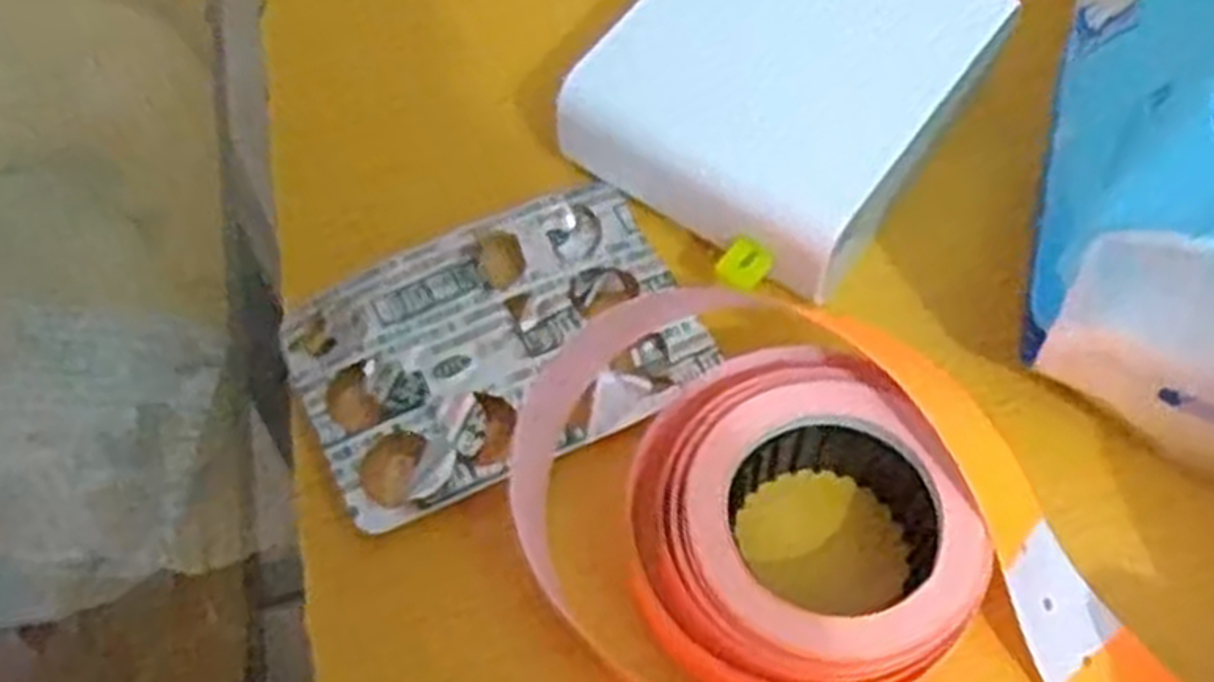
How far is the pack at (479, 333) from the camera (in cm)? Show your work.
Edges: (313, 431), (673, 274)
True size ≈ 7.8 cm
Size in the image = √((673 - 313)² + (431 - 274)²) = 393 px
Focal length ≈ 1240 px
Distance = focal length · true size / size in the image = 1240 · 7.8 / 393 = 24.6 cm
